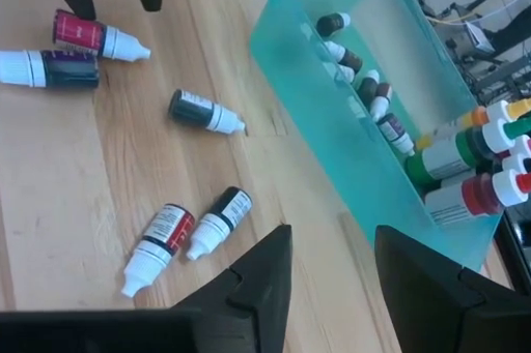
### Keeping the white cap at x=124, y=49 where it is, which way must the green tray at x=389, y=34 be moved to reach it, right or left?
Left

### Is the green tray at x=389, y=34 supposed to come closer to the camera or go farther from the camera to get to the white cap at x=124, y=49?
Closer

### So the gripper opens to 3.6 cm. Is the white cap at x=124, y=49 narrow enough for it?
Yep

